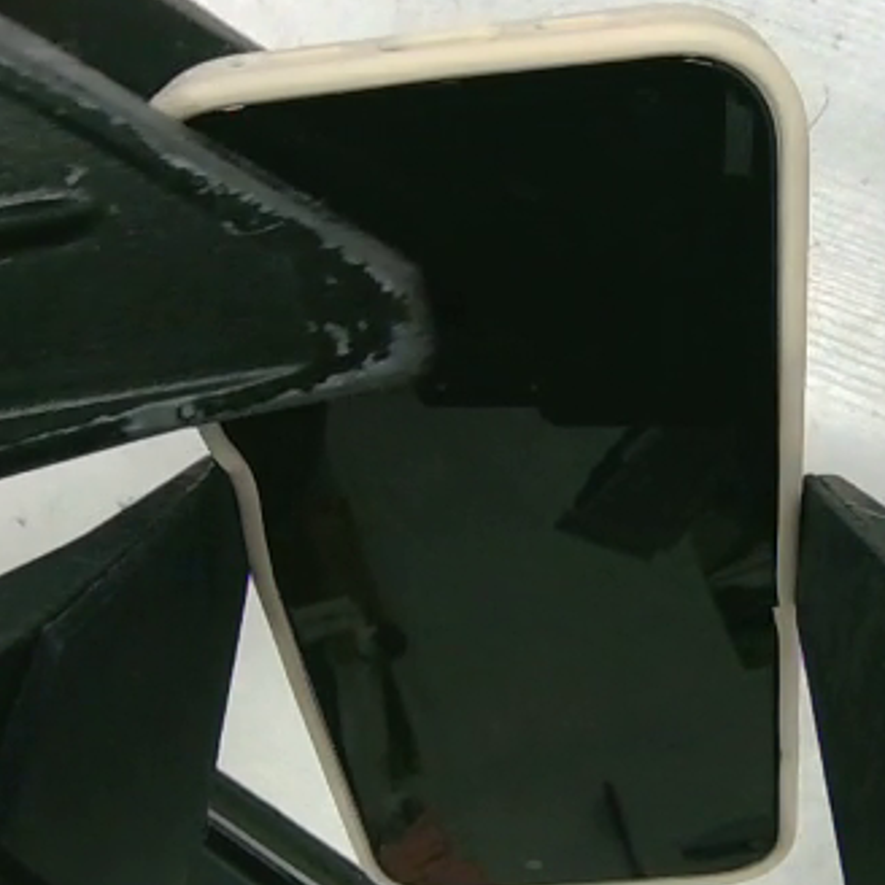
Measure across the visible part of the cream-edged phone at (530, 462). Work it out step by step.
True size: about 7.3 cm
Opposite edges: (240, 497), (802, 431)
Apparent size = sqrt((802 - 240)^2 + (497 - 431)^2) = 566 px
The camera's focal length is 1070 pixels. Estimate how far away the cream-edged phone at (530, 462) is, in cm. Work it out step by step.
Distance = focal length * true size / apparent size = 1070 * 7.3 / 566 = 13.8 cm
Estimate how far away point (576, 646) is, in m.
0.153
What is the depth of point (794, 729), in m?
0.162
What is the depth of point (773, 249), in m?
0.123
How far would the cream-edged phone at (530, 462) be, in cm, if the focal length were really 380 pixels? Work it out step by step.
Distance = focal length * true size / apparent size = 380 * 7.3 / 566 = 4.9 cm
